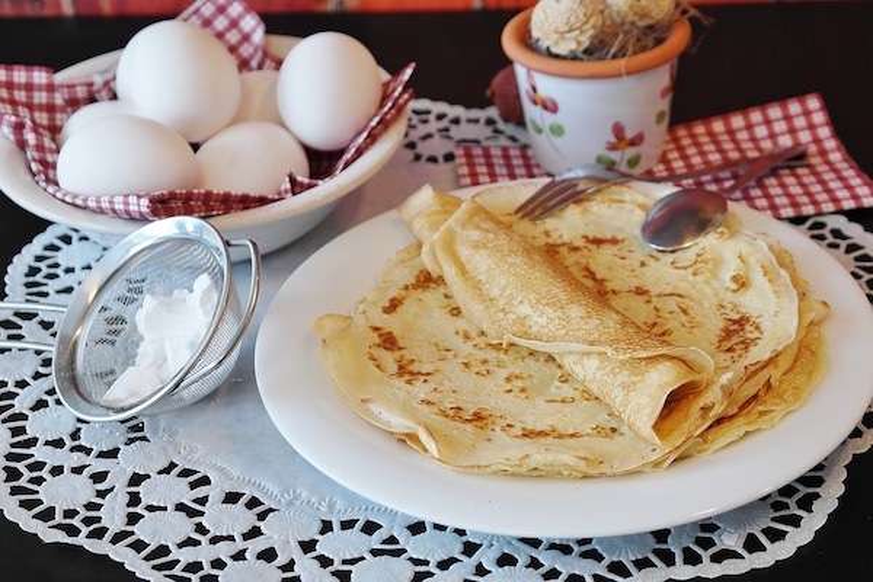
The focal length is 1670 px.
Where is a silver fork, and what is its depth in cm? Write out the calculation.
Position in the image: (610, 178)
Opposite edges: (514, 210), (805, 152)
Apparent span = √((805 - 514)² + (210 - 152)²) = 297 px
Actual span ≈ 13.8 cm
Depth = focal length × actual span / apparent span = 1670 × 13.8 / 297 = 77.6 cm
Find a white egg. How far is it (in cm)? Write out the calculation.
Position in the image: (125, 157)
Opposite edges: (58, 159), (194, 157)
Apparent span = √((194 - 58)² + (159 - 157)²) = 136 px
Actual span ≈ 6.0 cm
Depth = focal length × actual span / apparent span = 1670 × 6.0 / 136 = 73.7 cm
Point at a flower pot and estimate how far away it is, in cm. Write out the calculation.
Position in the image: (595, 101)
Opposite edges: (518, 89), (668, 111)
Apparent span = √((668 - 518)² + (111 - 89)²) = 152 px
Actual span ≈ 7.4 cm
Depth = focal length × actual span / apparent span = 1670 × 7.4 / 152 = 81.3 cm
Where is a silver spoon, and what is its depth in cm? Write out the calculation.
Position in the image: (700, 207)
Opposite edges: (643, 240), (802, 146)
Apparent span = √((802 - 643)² + (240 - 146)²) = 185 px
Actual span ≈ 8.2 cm
Depth = focal length × actual span / apparent span = 1670 × 8.2 / 185 = 74.0 cm
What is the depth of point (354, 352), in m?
0.678
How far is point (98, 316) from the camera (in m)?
0.715
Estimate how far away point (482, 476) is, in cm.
61.8
